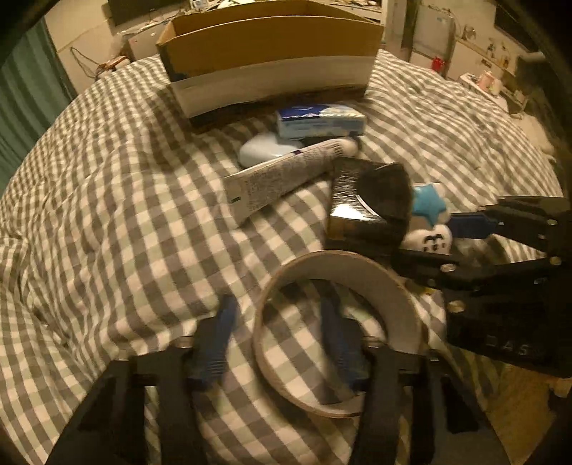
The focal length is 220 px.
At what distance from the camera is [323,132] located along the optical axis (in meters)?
0.160

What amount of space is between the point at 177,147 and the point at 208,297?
148mm

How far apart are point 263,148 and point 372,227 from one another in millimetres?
100

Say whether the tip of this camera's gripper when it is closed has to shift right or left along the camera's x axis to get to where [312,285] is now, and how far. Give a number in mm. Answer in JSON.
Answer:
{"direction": "right", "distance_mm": 20}

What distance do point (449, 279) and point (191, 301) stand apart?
5.26 inches

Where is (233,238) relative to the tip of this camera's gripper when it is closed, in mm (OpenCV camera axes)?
(-27, -39, 6)

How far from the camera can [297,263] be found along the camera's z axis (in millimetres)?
102

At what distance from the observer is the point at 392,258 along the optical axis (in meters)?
0.122

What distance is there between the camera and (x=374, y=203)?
11.7 centimetres

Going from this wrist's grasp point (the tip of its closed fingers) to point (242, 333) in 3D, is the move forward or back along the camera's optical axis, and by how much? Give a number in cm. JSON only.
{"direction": "back", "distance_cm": 2.4}

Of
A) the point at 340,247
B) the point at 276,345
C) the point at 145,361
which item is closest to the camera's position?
the point at 145,361

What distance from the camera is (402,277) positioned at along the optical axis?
0.124 meters

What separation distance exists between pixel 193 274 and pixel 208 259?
0.042 feet

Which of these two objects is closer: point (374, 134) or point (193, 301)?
point (193, 301)

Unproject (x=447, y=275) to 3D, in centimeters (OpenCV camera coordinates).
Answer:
(7.8, 1.4, 7.9)

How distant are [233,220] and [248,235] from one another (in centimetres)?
1.5

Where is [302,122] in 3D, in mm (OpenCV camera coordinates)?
(19, -96, 153)

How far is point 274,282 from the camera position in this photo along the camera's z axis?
9.7 centimetres

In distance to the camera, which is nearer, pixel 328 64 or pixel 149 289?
pixel 149 289

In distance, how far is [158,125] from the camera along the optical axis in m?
0.195

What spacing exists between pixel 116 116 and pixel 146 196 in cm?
20.9

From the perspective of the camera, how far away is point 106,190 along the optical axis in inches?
5.34

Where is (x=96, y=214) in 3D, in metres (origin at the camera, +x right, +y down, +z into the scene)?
(-0.142, -0.024, 0.128)

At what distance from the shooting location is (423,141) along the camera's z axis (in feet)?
0.569

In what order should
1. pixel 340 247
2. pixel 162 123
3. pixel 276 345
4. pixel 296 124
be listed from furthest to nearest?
pixel 162 123
pixel 296 124
pixel 340 247
pixel 276 345

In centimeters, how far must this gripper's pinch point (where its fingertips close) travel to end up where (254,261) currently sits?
2.9

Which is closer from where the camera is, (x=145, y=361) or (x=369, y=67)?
(x=145, y=361)
